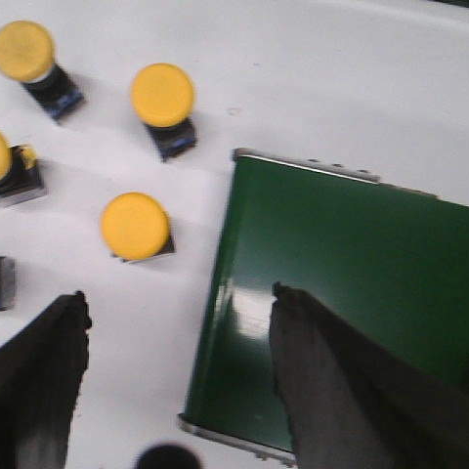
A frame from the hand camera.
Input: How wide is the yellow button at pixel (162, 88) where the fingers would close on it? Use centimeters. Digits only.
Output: 3.6
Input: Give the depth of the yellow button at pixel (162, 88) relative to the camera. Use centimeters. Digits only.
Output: 27.7
